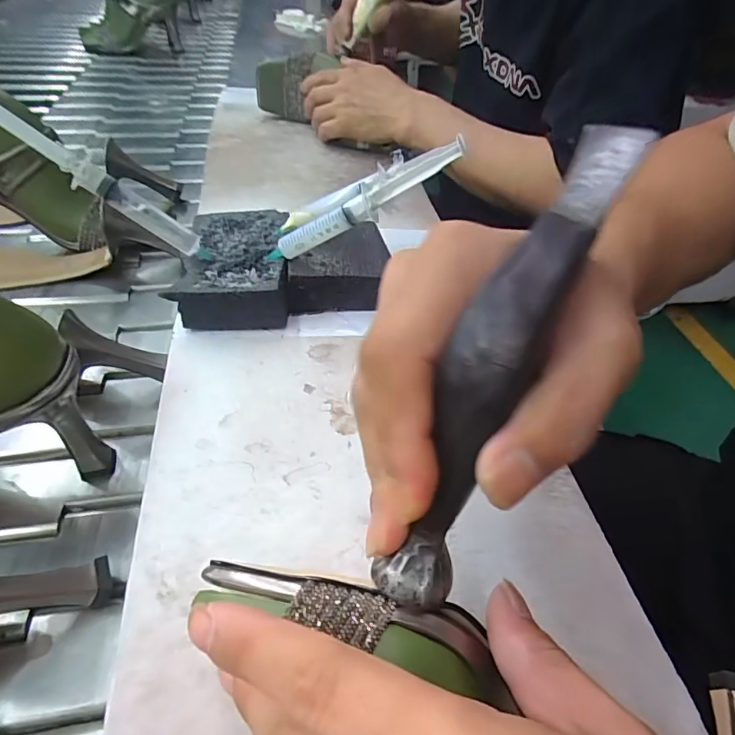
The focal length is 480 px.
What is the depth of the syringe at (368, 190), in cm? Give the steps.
Edges: (269, 254), (466, 147)
Physical size ≈ 16.0 cm
Apparent size = √((466 − 269)² + (254 − 147)²) = 224 px
Depth = focal length × physical size / apparent size = 480 × 16.0 / 224 = 34.3 cm
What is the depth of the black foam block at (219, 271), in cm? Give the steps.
Edges: (162, 295), (288, 295)
Physical size ≈ 10.3 cm
Apparent size = 288 − 162 = 126 px
Depth = focal length × physical size / apparent size = 480 × 10.3 / 126 = 39.2 cm
